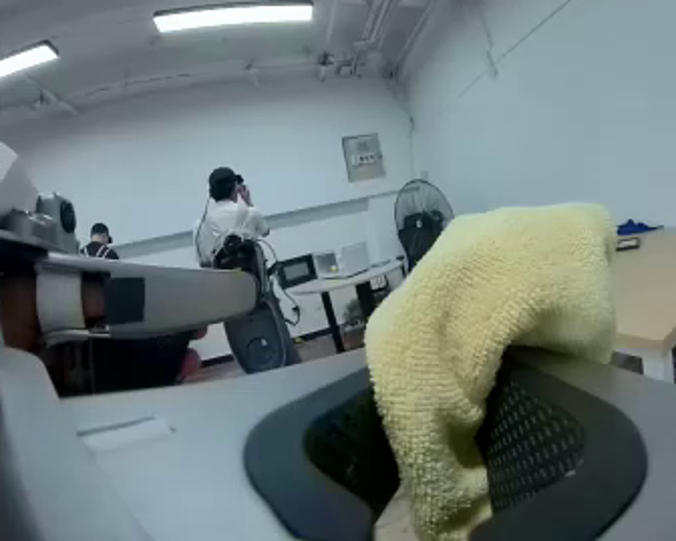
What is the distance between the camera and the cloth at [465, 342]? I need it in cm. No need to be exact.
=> ~8cm
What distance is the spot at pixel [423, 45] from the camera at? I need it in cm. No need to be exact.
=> ~258cm
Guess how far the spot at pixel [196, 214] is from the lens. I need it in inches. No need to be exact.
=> ~134in
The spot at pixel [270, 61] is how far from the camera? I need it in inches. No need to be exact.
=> ~119in
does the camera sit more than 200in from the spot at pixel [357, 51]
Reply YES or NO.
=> NO
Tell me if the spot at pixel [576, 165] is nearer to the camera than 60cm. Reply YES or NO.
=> NO
